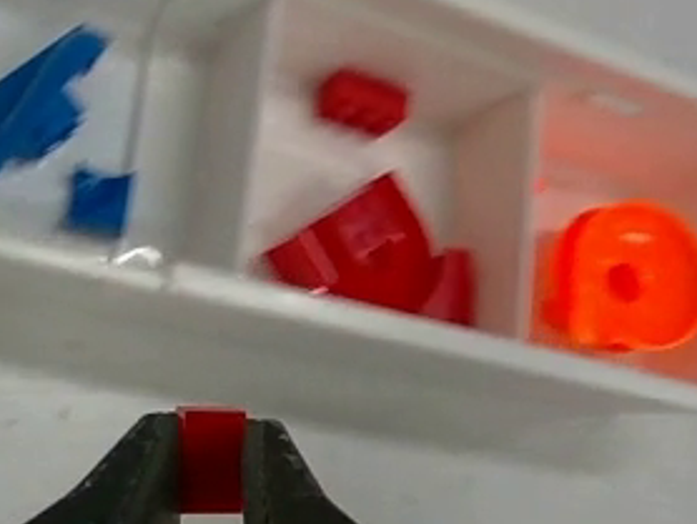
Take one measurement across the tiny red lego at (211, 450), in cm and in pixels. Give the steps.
Physical span ≈ 1.6 cm
Endpoints: (211, 409), (211, 512)
Span in pixels = 512 − 409 = 103 px
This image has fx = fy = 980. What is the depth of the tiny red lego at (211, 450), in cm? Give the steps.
Distance = focal length × physical span ÷ span in pixels = 980 × 1.6 ÷ 103 = 15.2 cm
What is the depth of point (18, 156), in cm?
25.4
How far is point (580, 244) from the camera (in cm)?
30.0
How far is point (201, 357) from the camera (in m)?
0.279
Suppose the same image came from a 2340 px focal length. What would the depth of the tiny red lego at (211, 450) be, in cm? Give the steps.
Distance = focal length × physical span ÷ span in pixels = 2340 × 1.6 ÷ 103 = 36.3 cm
